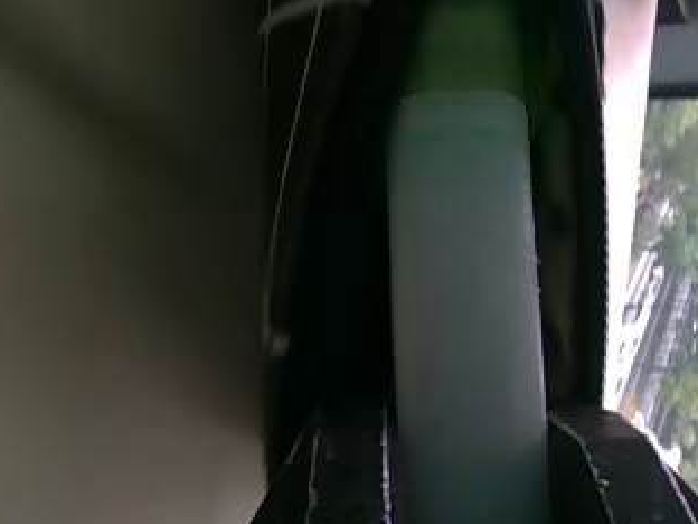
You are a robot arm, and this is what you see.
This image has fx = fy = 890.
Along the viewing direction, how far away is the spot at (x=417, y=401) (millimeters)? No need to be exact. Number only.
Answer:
82
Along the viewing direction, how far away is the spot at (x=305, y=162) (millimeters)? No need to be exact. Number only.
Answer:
95
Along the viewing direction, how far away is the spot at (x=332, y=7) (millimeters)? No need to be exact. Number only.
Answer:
95
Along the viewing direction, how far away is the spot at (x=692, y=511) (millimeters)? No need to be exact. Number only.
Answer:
67
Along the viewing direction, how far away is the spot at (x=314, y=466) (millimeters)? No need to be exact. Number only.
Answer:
74
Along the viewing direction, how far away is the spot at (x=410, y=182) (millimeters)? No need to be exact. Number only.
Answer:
89
